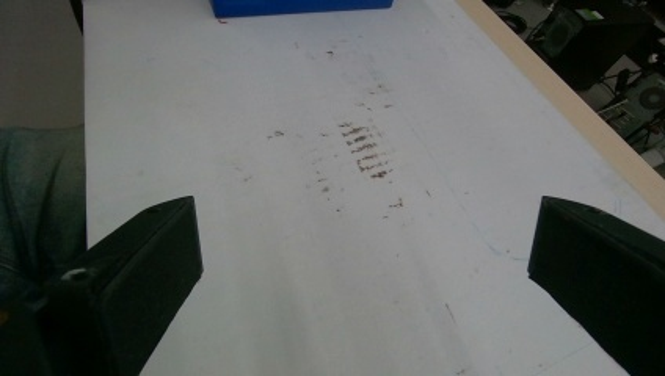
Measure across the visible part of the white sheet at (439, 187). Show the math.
True size ≈ 51.9 cm
Edges: (88, 187), (631, 187)
Apparent size = 631 − 88 = 543 px
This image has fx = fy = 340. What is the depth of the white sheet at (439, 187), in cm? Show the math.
Depth = focal length × true size / apparent size = 340 × 51.9 / 543 = 32.5 cm
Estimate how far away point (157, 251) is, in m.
0.071
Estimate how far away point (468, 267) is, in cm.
28.0
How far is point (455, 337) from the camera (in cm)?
24.7
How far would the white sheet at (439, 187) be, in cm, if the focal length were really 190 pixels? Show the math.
Depth = focal length × true size / apparent size = 190 × 51.9 / 543 = 18.2 cm
